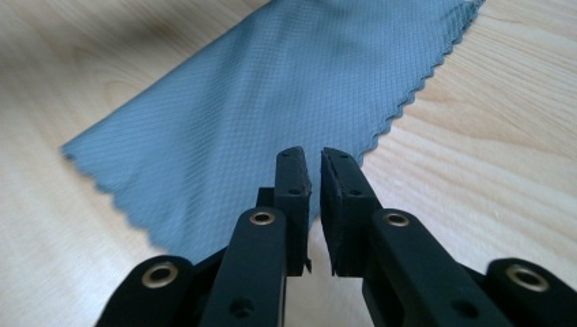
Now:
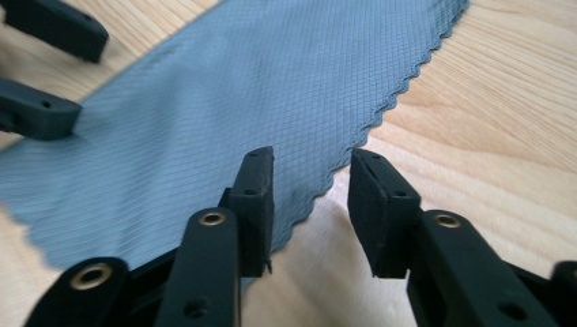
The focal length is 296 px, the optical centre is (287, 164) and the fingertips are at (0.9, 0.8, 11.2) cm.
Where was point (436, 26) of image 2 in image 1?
[448, 33]
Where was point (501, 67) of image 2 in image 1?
[506, 69]
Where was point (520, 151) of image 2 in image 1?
[523, 140]
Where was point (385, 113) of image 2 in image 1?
[405, 107]
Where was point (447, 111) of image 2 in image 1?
[458, 105]
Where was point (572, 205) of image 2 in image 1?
[567, 183]
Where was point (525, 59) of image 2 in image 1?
[527, 62]
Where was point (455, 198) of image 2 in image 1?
[467, 177]
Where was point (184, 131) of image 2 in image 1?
[232, 119]
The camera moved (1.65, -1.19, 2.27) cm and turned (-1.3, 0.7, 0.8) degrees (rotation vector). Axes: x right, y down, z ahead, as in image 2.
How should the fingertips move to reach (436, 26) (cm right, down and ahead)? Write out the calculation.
Match in image 1: (448, 33)
Lens distortion: small
Without the rotation = (448, 33) rotated by (1.3, -0.7, -0.8) degrees = (443, 24)
Parallax in x = 443 − 436 = 7 px, too small to triangulate
Depth ≈ 17.2 cm
Right of the camera ≈ 8.8 cm
Down from the camera ≈ -8.1 cm
Offset = (right, down, depth) − fingertips = (8.8, -8.1, 17.2) − (0.9, 0.8, 11.2) = (7.9, -8.9, 6.0) cm
Would closing now pinch that exact spot? no
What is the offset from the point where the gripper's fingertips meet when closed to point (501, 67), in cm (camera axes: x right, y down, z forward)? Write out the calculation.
Match in image 1: (506, 69)
Lens distortion: small
Without the rotation = (506, 69) rotated by (1.3, -0.7, -0.8) degrees = (501, 59)
Parallax in y = 59 − 67 = -8 px, too small to triangulate
Depth ≈ 15.6 cm
Right of the camera ≈ 11.4 cm
Down from the camera ≈ -5.2 cm
Offset = (right, down, depth) − fingertips = (11.4, -5.2, 15.6) − (0.9, 0.8, 11.2) = (10.5, -6.0, 4.4) cm
Would closing now pinch that exact spot? no
